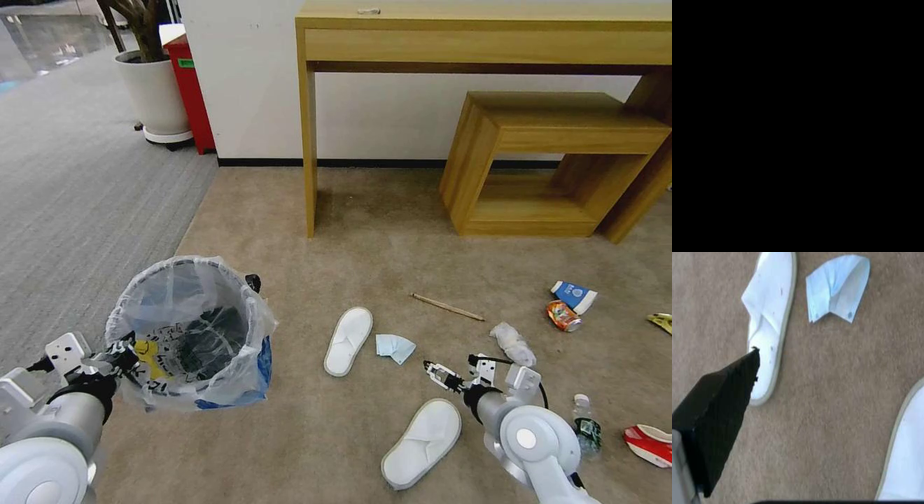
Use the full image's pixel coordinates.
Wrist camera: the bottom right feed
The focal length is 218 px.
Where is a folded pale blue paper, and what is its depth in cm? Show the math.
Location: (837, 286)
Opposite edges: (805, 288), (864, 289)
Span in the image = √((864 - 805)² + (289 - 288)²) = 59 px
Real span ≈ 10.8 cm
Distance from the camera = focal length · real span / span in the image = 218 · 10.8 / 59 = 39.9 cm
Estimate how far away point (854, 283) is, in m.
0.360
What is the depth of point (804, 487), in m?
0.343
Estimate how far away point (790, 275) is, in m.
0.416
